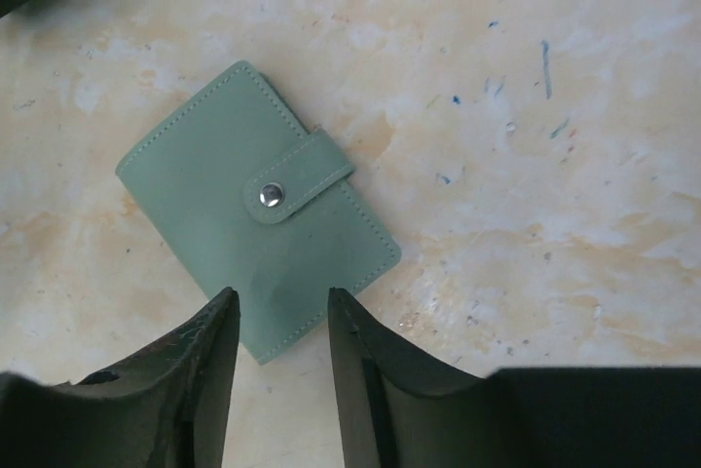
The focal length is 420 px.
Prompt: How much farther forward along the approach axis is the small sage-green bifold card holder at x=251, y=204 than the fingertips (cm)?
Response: 3.8 cm

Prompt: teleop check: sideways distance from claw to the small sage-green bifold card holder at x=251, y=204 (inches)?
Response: left 0.5 in

